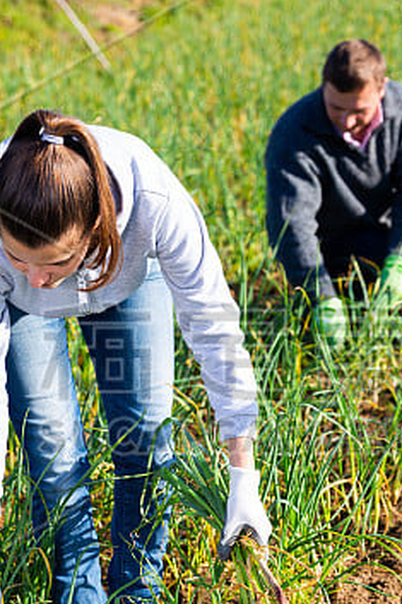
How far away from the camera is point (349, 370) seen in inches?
126

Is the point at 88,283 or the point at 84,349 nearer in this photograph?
the point at 88,283

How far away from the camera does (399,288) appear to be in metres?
3.36

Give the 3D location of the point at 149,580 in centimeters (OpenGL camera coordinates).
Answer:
(-10, -54, -209)

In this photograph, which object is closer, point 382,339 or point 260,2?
point 382,339

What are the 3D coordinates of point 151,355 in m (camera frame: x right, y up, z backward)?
(-0.10, -0.10, -2.14)

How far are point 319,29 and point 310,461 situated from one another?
266 inches

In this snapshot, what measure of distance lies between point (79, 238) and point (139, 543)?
74cm

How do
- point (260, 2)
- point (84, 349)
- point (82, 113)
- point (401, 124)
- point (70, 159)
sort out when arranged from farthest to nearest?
point (260, 2) > point (82, 113) > point (401, 124) > point (84, 349) > point (70, 159)

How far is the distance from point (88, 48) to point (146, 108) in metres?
3.16

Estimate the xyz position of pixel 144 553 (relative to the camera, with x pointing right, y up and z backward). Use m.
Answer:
(-0.11, -0.50, -2.16)

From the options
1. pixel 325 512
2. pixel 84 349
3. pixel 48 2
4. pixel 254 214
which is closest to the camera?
pixel 325 512

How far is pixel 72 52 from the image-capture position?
30.3 feet

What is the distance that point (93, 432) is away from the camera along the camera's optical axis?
2554mm

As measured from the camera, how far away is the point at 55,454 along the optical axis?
2.08 m

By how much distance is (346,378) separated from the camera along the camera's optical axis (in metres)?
2.95

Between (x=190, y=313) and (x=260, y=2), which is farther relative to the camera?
(x=260, y=2)

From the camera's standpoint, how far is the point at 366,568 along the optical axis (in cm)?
254

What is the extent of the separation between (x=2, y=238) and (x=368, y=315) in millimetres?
1548

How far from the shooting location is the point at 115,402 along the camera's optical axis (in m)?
2.18

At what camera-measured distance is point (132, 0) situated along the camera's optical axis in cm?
1555

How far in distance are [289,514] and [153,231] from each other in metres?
0.65

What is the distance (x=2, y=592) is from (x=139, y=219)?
0.72 metres
